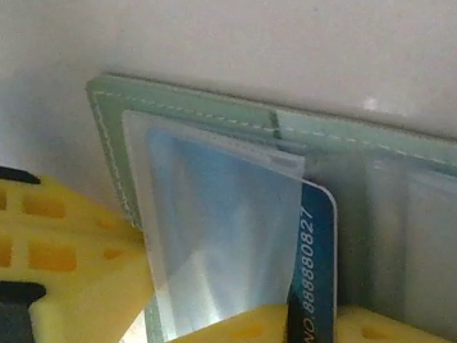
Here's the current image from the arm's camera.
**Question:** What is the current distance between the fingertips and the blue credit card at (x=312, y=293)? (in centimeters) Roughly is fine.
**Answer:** Something like 1 centimeter.

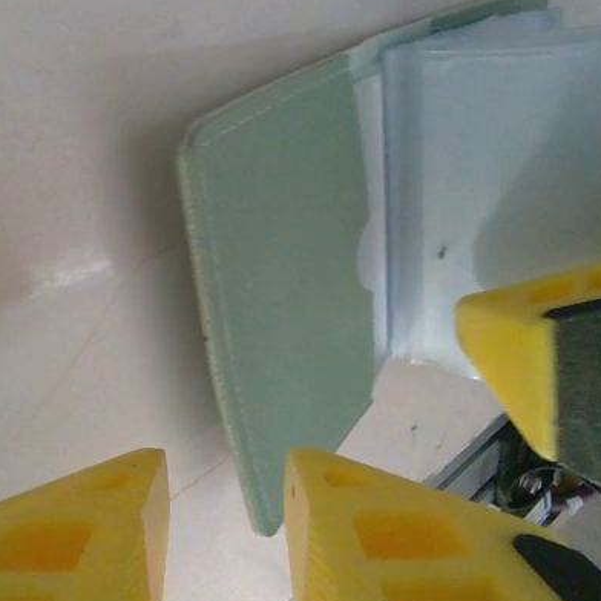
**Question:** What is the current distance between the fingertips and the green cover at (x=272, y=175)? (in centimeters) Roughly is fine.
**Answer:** Something like 7 centimeters.

